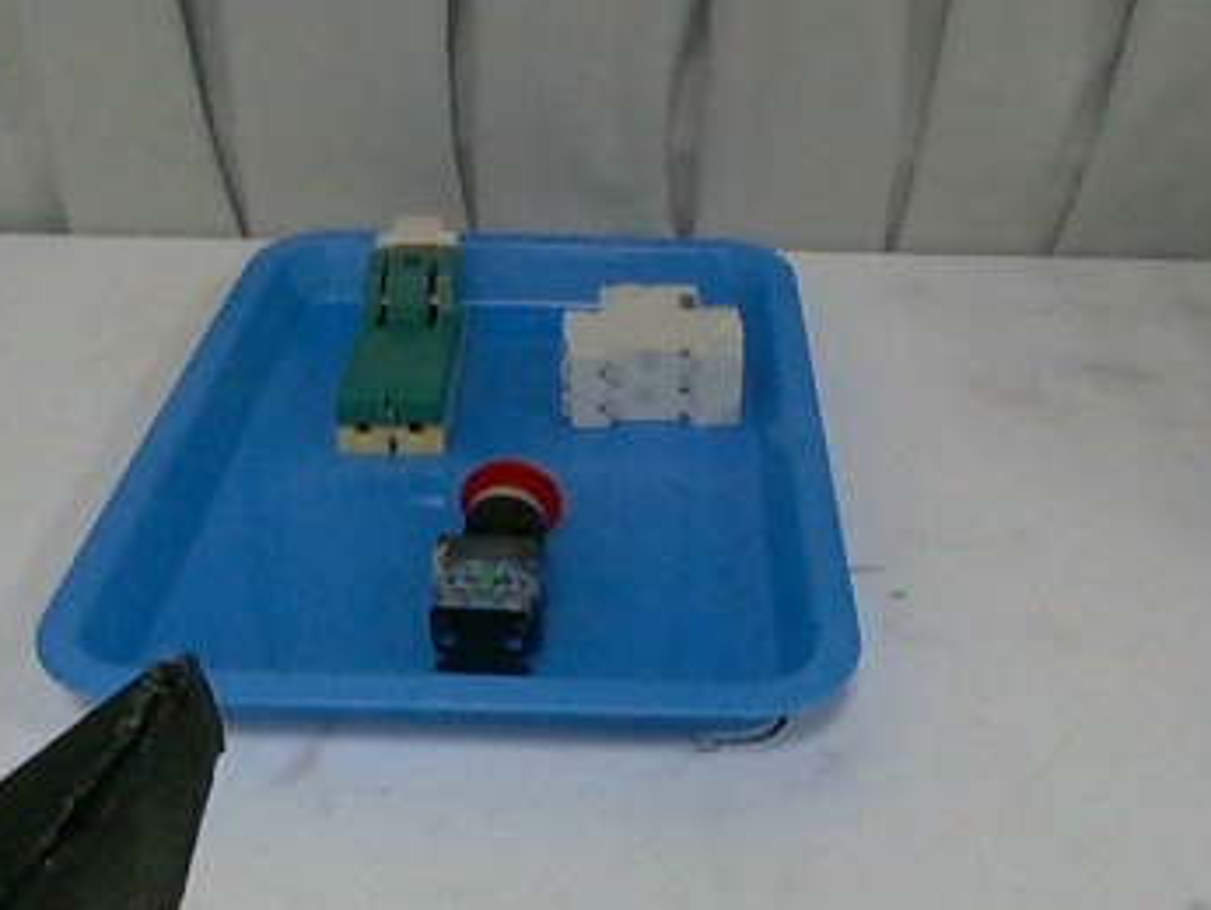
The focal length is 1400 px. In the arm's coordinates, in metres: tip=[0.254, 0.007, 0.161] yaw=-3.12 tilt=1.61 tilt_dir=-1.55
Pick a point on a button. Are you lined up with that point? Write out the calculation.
Button: pixel (498, 568)
Spot straight below the gripper: below the picture
Offset right in the picture ≈ -0.046 m
Offset up in the picture ≈ 0.310 m
Picture right, in the arm's axes = (cos(yaw), sin(yaw)) = (cos(-3.12), sin(-3.12)) = (-1.000, -0.022)
Picture up, in the arm's axes = (-sin(yaw), cos(yaw)) = (0.022, -1.000)
Move = offset right × picture right + offset up × picture up = -0.046 × (-1.000, -0.022) + 0.310 × (0.022, -1.000) = (0.053, -0.309) m
Target = tip + move = (0.254, 0.007) + (0.053, -0.309) = (0.307, -0.302) m
Distance to move = √(0.053² + (-0.309)²) = 0.314 m
Lined up (within 0.02 m)? 0.314 ≥ 0.02, so no
